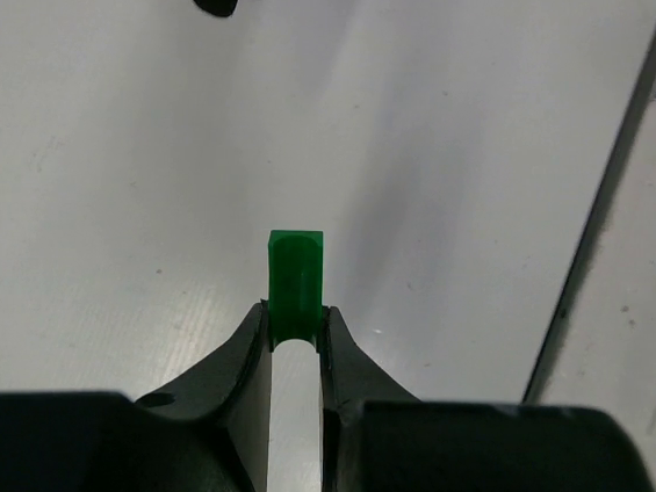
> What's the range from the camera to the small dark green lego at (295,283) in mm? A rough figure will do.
131 mm
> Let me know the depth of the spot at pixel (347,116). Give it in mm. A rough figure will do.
335 mm
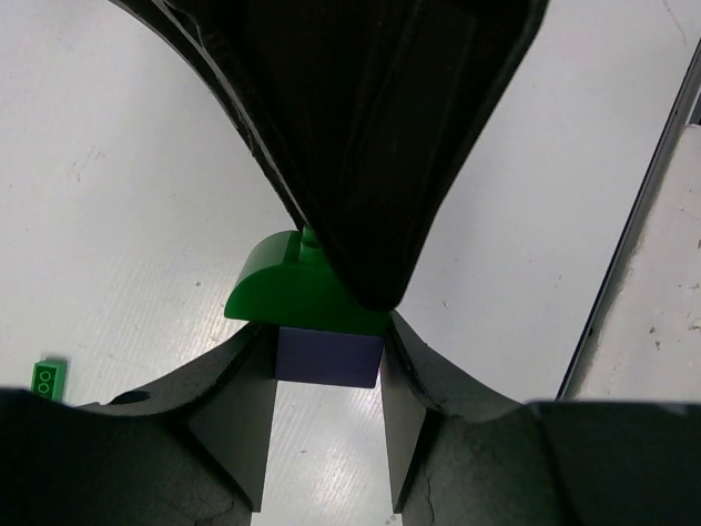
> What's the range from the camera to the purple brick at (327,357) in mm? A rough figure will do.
131 mm
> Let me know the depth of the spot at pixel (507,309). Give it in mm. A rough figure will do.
328 mm
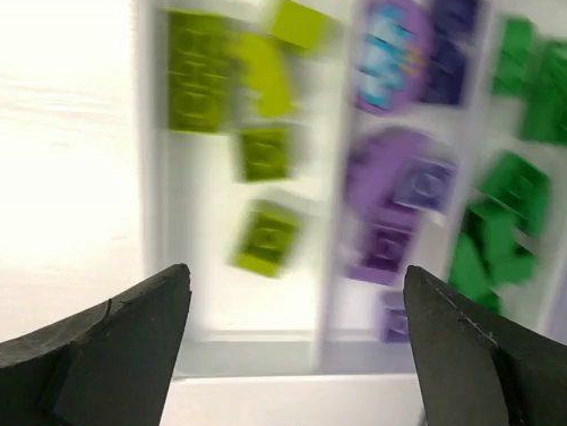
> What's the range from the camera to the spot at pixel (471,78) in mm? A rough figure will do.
262 mm
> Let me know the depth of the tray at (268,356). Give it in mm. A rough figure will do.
313 mm
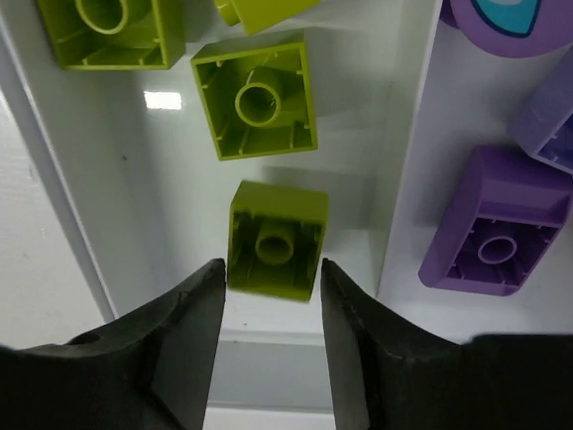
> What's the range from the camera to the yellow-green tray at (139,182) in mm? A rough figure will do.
159 mm
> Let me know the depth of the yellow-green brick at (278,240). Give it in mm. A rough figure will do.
144 mm
